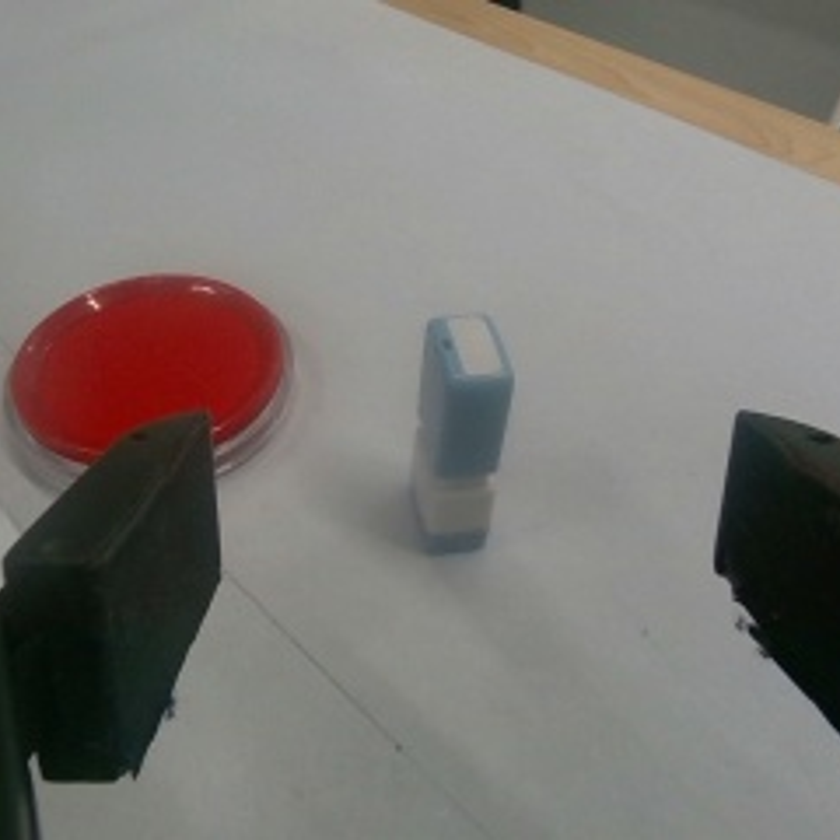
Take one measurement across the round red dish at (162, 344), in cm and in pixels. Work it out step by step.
Real span ≈ 7.7 cm
Edge pixels: (12, 367), (285, 374)
Span in pixels = √((285 - 12)² + (374 - 367)²) = 273 px
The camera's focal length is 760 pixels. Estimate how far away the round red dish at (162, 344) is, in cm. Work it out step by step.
Depth = focal length · real span / span in pixels = 760 · 7.7 / 273 = 21.4 cm
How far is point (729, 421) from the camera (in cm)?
22.6
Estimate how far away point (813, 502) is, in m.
0.082
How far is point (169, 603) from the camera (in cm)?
8.2
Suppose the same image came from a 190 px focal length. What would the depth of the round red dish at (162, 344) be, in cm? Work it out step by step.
Depth = focal length · real span / span in pixels = 190 · 7.7 / 273 = 5.4 cm
